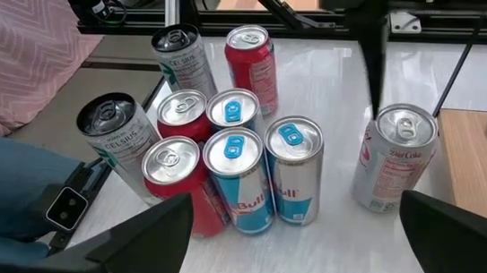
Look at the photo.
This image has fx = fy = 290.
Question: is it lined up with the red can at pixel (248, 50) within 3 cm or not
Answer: no

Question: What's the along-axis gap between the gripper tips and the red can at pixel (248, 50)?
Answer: about 28.3 cm

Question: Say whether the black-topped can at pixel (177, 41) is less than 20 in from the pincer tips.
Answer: yes

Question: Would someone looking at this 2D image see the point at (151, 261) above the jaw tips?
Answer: no

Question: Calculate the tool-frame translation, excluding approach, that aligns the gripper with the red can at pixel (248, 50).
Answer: left: 3.5 cm, then up: 5.7 cm

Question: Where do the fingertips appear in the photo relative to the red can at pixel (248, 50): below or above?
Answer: below

